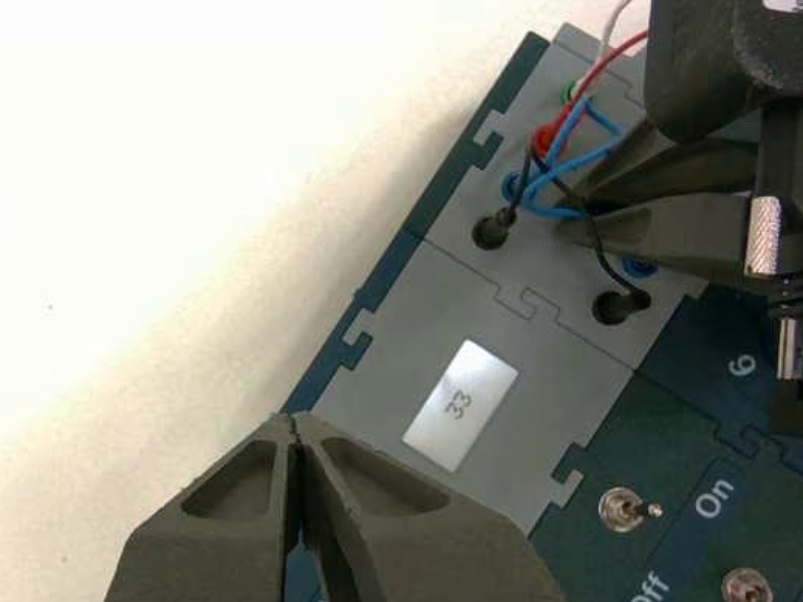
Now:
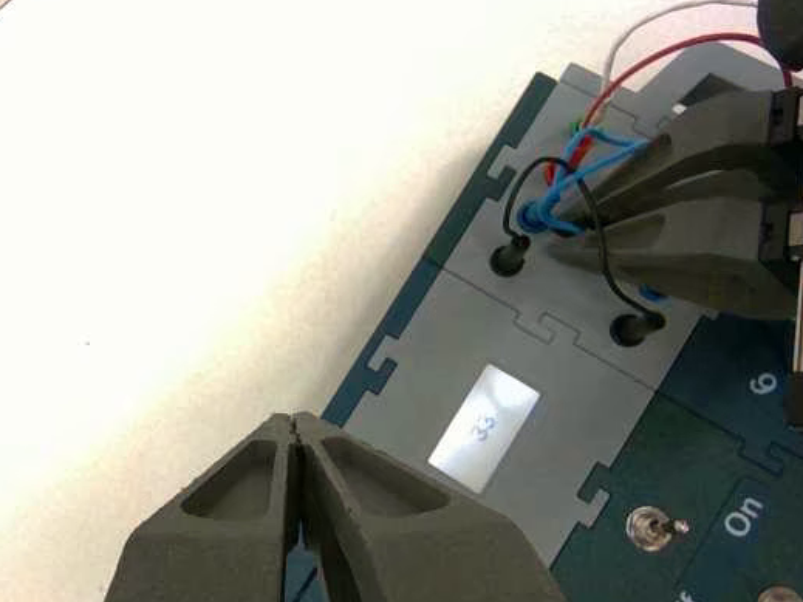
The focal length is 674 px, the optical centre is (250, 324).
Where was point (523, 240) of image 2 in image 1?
[508, 212]
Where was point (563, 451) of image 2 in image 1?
[539, 430]
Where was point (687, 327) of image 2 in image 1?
[671, 305]
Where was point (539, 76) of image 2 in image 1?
[530, 36]
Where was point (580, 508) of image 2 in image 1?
[554, 488]
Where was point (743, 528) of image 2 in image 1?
[713, 510]
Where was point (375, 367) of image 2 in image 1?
[350, 341]
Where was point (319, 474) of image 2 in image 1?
on the gripper
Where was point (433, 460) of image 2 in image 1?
[408, 438]
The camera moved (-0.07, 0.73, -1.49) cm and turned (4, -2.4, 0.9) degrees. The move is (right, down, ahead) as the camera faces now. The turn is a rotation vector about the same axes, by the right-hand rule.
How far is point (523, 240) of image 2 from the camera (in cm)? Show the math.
Match in image 1: (508, 212)
Lens distortion: small
Without the rotation = (508, 212) rotated by (-4, 2.4, -0.9) degrees = (537, 254)
Disparity in x = 537 - 523 = 14 px
Pixels from centre = 537 - 250 = 287 px
Depth = (focal length × move right - pixels from centre × move ahead) / disparity = (674 × (-0.07) - 287 × (-1.49)) / 14 = (-47.18 - (-427.63)) / 14 = 380.45 / 14 = 27.2 cm
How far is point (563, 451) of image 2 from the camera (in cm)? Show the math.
Match in image 1: (539, 430)
Lens distortion: small
Without the rotation = (539, 430) rotated by (-4, 2.4, -0.9) degrees = (579, 476)
Disparity in y = 476 - 451 = 25 px
Pixels from centre = 476 - 324 = 152 px
Depth = (focal length × move down - pixels from centre × move ahead) / disparity = (674 × 0.73 - 152 × (-1.49)) / 25 = (492.02 - (-226.48)) / 25 = 718.5 / 25 = 28.7 cm
